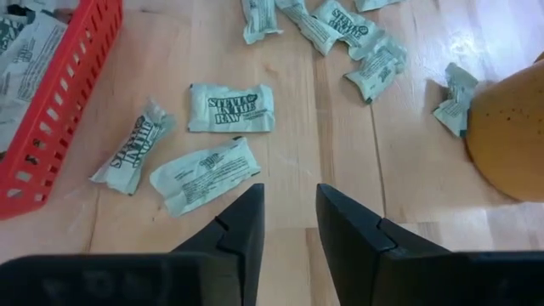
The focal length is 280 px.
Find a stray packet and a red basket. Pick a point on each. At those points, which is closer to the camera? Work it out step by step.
Stray packet: at (193, 178), depth ≈ 15.4 cm
Red basket: at (31, 164), depth ≈ 11.3 cm
Comparison: 11.3 < 15.4
Answer: red basket
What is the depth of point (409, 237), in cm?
6.7
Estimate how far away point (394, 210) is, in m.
0.189
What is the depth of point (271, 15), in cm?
20.1
